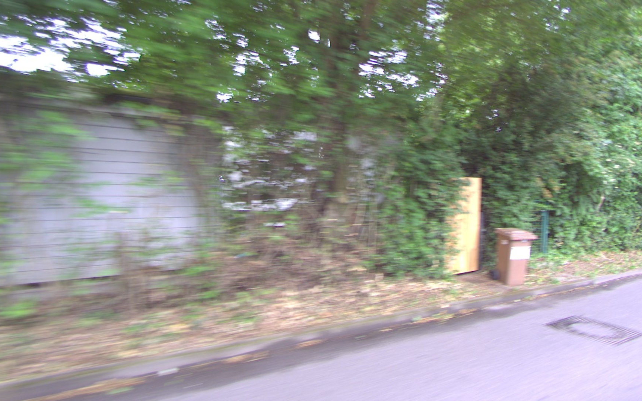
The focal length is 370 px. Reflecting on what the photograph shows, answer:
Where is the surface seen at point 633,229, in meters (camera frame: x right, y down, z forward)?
(8.38, 0.75, 9.78)

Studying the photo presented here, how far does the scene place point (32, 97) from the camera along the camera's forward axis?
328cm

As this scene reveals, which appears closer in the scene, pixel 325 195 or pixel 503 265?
pixel 325 195

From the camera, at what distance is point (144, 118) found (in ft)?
12.2

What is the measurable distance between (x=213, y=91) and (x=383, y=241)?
131 inches

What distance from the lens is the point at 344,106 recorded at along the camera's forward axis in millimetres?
4898

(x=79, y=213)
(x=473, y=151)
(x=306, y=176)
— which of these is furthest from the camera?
(x=473, y=151)

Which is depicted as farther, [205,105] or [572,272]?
[572,272]

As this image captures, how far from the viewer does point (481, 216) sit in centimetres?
724

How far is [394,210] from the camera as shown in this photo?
5912 millimetres

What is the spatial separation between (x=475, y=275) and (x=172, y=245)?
17.4ft

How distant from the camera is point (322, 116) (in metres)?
4.61

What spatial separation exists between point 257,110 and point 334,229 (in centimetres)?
203

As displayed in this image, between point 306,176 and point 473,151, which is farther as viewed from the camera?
point 473,151

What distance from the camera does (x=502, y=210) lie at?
22.4ft

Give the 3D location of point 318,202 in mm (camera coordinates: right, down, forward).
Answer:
(-35, 23, 5664)

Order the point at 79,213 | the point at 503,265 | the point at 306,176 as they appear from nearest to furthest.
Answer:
the point at 79,213 < the point at 306,176 < the point at 503,265

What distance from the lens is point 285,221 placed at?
4.72 meters

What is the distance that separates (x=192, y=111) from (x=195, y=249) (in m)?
1.50

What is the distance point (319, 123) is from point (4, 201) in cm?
344

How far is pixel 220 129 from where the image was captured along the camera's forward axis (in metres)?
4.03

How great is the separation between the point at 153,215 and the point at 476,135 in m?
5.71

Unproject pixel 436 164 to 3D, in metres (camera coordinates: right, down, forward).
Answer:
(1.80, -0.54, 5.71)
